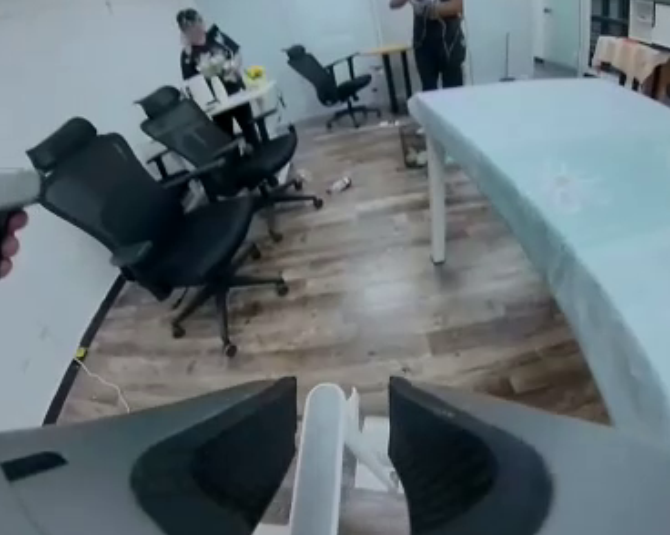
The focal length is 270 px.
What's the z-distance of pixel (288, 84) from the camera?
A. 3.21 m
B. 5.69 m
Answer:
A
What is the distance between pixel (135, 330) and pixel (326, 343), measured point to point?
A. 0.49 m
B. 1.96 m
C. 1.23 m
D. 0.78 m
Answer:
C
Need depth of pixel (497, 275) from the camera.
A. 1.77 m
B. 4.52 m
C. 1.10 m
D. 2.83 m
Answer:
C
